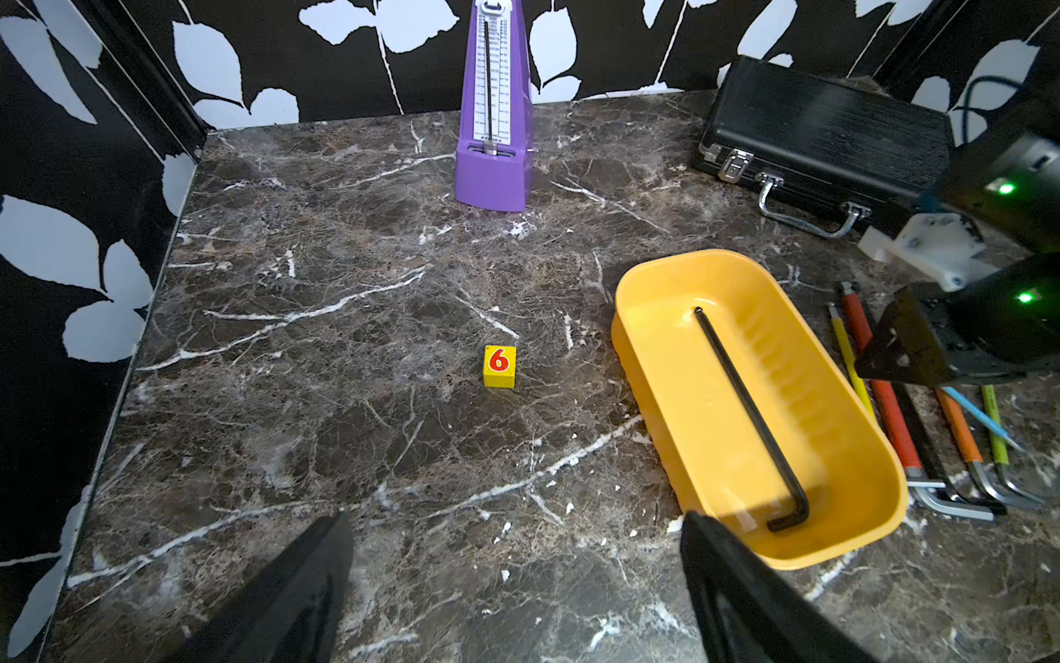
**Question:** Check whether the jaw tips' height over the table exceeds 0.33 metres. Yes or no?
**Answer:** No

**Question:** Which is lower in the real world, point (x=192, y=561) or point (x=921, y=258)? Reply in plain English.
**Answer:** It's point (x=192, y=561).

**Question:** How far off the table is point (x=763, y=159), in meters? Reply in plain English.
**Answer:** Its height is 0.05 metres.

